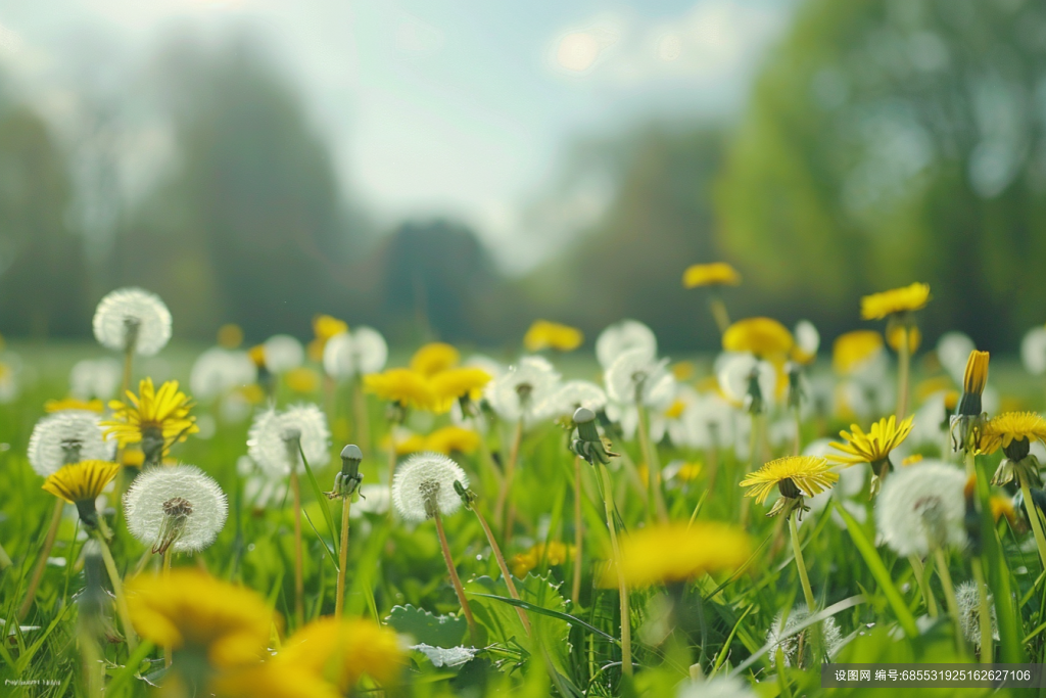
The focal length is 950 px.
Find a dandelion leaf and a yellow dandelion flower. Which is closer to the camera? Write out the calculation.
Dandelion leaf: pixel (428, 625), depth ≈ 43.7 cm
Yellow dandelion flower: pixel (201, 615), depth ≈ 27.3 cm
Comparison: 27.3 < 43.7
Answer: yellow dandelion flower
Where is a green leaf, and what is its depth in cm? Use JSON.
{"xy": [878, 572], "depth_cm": 36.5}
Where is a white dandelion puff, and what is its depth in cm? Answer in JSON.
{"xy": [175, 509], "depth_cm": 40.7}
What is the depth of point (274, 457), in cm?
53.6
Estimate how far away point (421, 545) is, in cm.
59.8
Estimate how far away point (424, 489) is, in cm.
43.2
